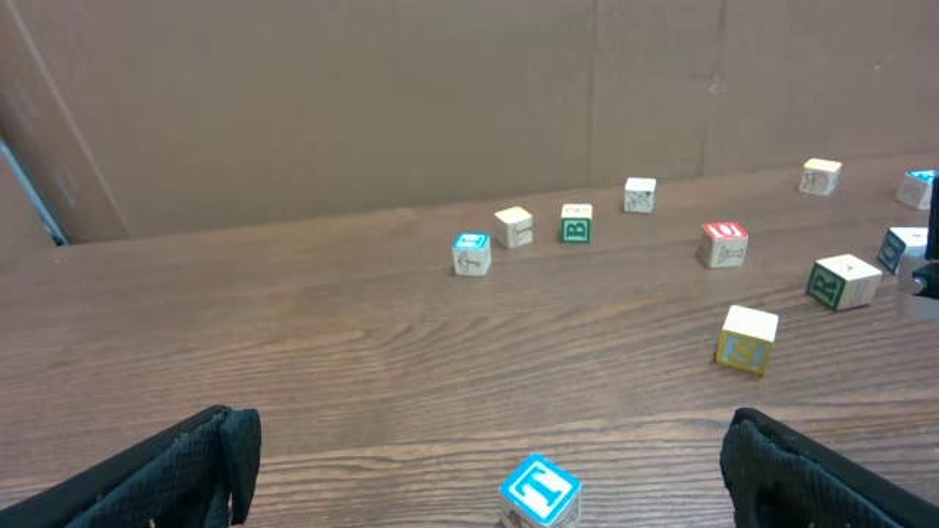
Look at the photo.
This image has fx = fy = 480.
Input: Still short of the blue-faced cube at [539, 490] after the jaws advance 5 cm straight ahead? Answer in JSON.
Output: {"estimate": true}
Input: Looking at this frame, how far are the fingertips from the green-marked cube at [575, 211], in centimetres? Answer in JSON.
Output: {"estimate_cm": 42}
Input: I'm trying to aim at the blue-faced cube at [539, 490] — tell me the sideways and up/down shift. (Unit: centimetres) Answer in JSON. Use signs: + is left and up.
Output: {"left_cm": -3, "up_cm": -13}
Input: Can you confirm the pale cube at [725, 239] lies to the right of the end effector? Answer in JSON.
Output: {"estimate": true}
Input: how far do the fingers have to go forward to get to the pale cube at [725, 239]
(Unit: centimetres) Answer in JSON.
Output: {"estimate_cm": 32}
